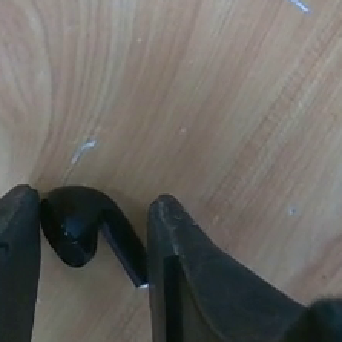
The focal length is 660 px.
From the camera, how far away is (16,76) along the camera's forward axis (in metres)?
0.143

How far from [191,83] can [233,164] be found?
21mm

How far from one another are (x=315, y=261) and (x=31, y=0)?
0.289ft

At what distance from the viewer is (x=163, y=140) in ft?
0.489

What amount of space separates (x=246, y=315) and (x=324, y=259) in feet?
0.268

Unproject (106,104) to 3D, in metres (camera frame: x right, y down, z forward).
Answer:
(-0.015, -0.015, 0.146)

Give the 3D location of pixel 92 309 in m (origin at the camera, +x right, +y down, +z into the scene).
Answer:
(-0.019, 0.032, 0.157)

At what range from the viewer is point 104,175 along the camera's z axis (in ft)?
0.493

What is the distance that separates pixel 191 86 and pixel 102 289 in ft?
0.170

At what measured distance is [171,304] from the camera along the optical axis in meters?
0.085

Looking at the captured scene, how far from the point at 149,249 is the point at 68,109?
3.6 centimetres

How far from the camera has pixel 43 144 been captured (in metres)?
0.148

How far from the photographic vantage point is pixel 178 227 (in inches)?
4.69

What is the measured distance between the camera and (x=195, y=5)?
0.467ft

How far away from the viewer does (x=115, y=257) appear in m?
0.153

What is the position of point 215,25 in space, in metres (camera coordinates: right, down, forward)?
(0.009, -0.032, 0.144)

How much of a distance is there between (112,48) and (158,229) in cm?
4.4

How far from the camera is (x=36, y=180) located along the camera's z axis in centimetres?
14.9
